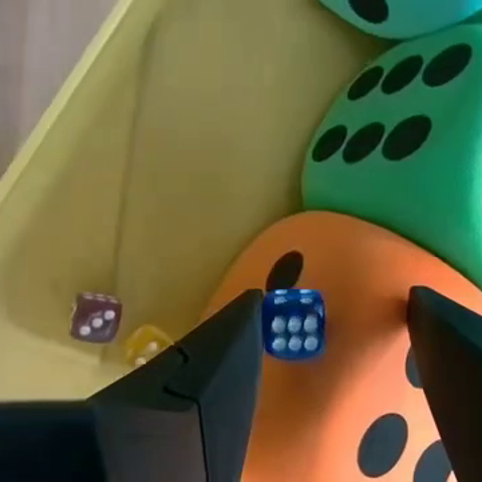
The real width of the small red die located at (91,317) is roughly 1.4 centimeters.
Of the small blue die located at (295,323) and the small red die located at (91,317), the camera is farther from the small red die.
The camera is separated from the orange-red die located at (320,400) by 10.7 centimeters.
